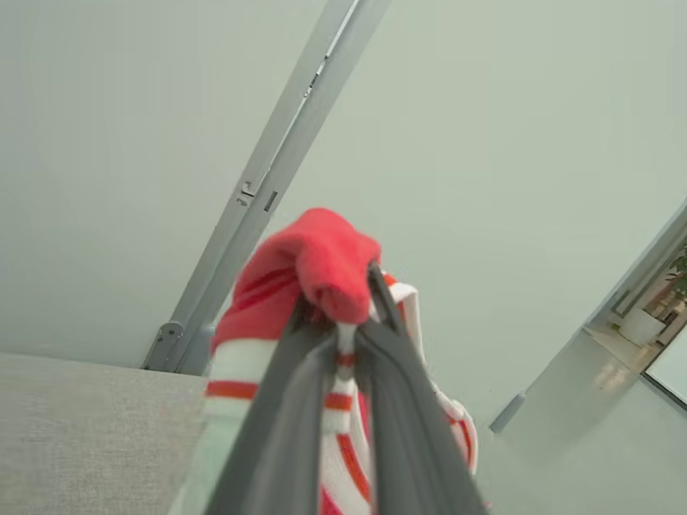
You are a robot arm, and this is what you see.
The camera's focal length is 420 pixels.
Input: What is the depth value of the point at (361,102), in m?
Output: Approx. 0.642 m.
Input: The point at (90,140) or the point at (433,298): which one is nearer the camera?
Output: The point at (90,140).
Input: Guess how far the point at (498,1) is from the lens. (in m)
Output: Approx. 0.643 m.
Input: depth of the point at (557,41)
(in m)
Output: Approx. 0.717 m.
Input: How far off is the point at (656,449) from whoever took this picture, in m?
Output: Approx. 2.277 m.
Input: does the camera sit more than 0.89 m from the point at (85,106)
Return a boolean.
Output: False
